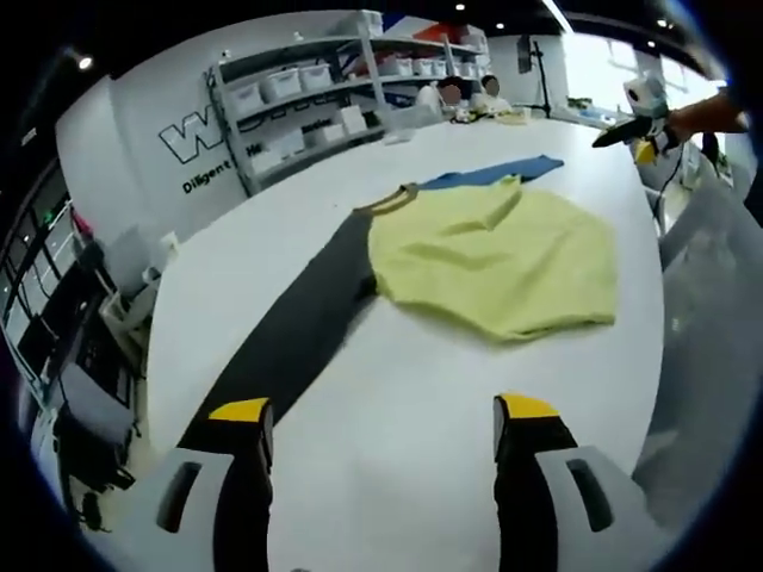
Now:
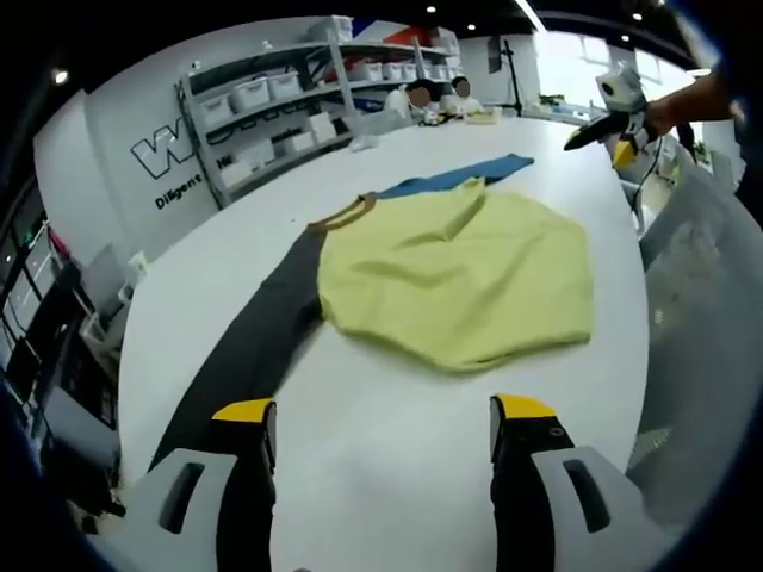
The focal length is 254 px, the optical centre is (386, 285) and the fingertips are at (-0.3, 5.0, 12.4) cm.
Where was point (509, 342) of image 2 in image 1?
[546, 319]
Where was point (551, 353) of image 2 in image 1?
[582, 330]
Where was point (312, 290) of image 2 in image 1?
[366, 267]
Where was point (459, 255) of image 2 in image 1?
[500, 243]
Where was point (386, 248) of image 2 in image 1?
[433, 233]
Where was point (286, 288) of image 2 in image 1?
[336, 266]
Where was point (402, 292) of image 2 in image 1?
[450, 272]
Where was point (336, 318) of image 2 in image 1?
[391, 292]
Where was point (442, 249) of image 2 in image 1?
[484, 237]
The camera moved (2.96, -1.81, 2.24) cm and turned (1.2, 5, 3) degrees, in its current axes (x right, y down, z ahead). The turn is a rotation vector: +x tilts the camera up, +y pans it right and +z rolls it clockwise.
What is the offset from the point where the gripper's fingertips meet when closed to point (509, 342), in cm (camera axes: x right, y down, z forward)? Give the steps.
Same point in image 1: (546, 319)
Lens distortion: too large to triangulate
Estimated depth ≈ 17.9 cm
Right of the camera ≈ 9.6 cm
Down from the camera ≈ 4.5 cm
From the fingertips = (right, down, depth) - fingertips = (9.6, 4.5, 17.9) - (-0.3, 5.0, 12.4) = (9.9, -0.5, 5.5) cm
Between the fingers? no
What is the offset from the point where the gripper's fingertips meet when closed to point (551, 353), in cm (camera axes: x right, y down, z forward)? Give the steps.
Same point in image 1: (582, 330)
Lens distortion: too large to triangulate
Estimated depth ≈ 16.8 cm
Right of the camera ≈ 13.3 cm
Down from the camera ≈ 5.5 cm
From the fingertips = (right, down, depth) - fingertips = (13.3, 5.5, 16.8) - (-0.3, 5.0, 12.4) = (13.6, 0.5, 4.4) cm
Between the fingers? no
